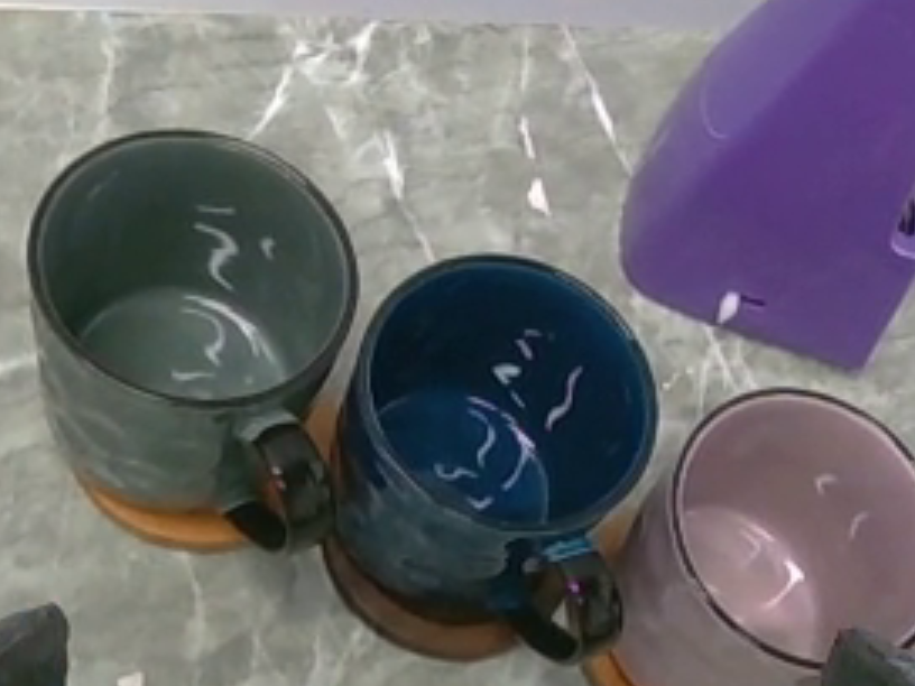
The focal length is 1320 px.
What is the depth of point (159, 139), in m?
0.373
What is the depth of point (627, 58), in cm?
57.6
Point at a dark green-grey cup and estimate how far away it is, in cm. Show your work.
Location: (186, 260)
Opposite edges: (165, 514), (208, 133)
Apparent span = √((208 - 165)² + (514 - 133)²) = 383 px
Real span ≈ 11.6 cm
Depth = focal length · real span / apparent span = 1320 · 11.6 / 383 = 40.0 cm
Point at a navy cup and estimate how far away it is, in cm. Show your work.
Location: (502, 388)
Opposite edges: (463, 619), (527, 262)
Apparent span = √((527 - 463)² + (619 - 262)²) = 363 px
Real span ≈ 11.6 cm
Depth = focal length · real span / apparent span = 1320 · 11.6 / 363 = 42.2 cm
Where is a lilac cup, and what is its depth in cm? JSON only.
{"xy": [792, 529], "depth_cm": 44.4}
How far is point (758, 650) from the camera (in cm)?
36.9
